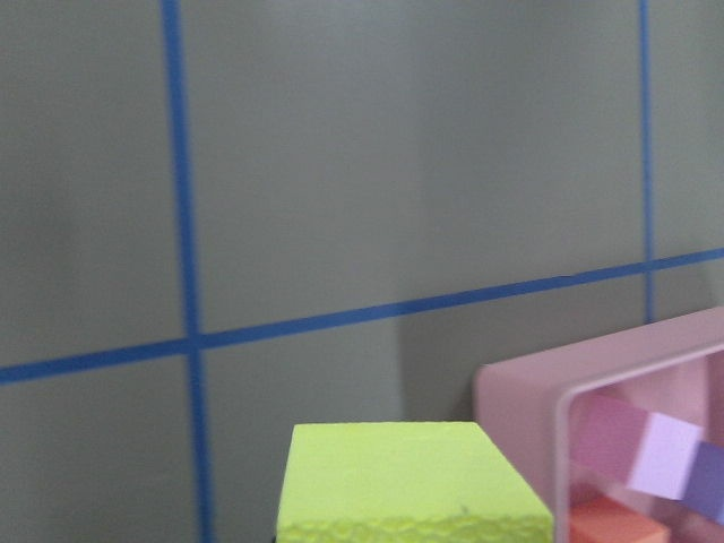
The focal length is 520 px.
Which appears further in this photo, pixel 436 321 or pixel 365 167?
pixel 436 321

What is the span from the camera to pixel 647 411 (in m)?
0.416

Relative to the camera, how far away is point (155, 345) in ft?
0.995

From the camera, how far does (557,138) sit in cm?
40.5

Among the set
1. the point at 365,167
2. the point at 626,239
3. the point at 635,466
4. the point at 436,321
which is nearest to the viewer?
the point at 365,167

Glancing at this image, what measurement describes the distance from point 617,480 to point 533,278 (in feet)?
0.583

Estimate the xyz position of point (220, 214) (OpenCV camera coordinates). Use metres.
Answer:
(-0.084, -0.035, 0.312)

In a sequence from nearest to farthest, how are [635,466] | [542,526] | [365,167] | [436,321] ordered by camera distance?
1. [542,526]
2. [365,167]
3. [436,321]
4. [635,466]

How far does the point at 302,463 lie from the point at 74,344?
0.742ft

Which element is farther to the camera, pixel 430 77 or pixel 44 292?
pixel 430 77

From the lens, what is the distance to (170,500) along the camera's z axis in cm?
31.1

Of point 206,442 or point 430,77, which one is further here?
point 430,77

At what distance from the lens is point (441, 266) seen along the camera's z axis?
0.373 metres

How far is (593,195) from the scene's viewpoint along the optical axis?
42.3 cm

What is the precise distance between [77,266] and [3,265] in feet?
0.112

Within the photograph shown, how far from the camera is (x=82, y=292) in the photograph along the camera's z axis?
28.6 centimetres

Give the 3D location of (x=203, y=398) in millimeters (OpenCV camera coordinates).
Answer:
(-95, 75, 315)

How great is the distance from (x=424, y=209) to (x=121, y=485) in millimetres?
254

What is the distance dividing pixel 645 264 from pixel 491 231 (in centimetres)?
16.2

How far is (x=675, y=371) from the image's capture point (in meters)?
0.470

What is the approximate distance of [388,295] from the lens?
14.10 inches

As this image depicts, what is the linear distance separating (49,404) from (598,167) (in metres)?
0.417

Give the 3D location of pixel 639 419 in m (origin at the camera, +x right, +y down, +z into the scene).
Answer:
(0.222, 0.116, 0.420)
